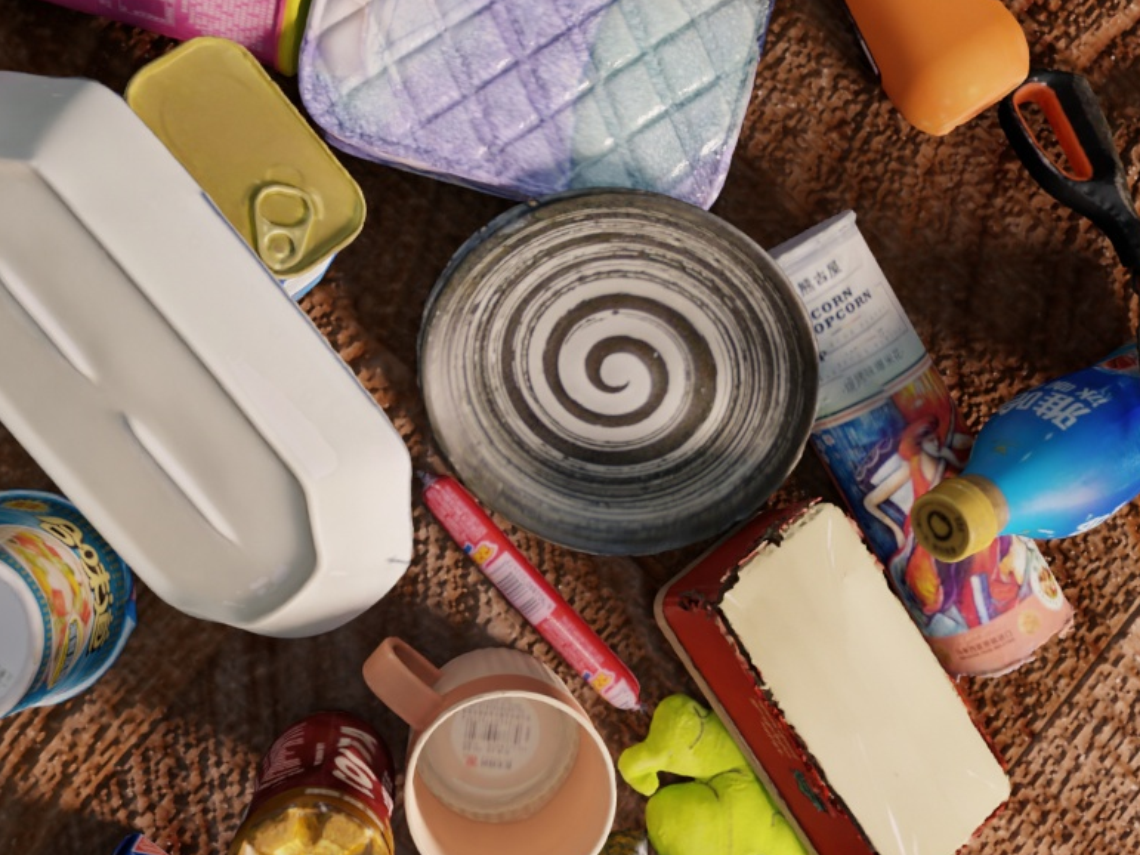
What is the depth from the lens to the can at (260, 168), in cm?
57.2
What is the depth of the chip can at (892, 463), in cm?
62.9
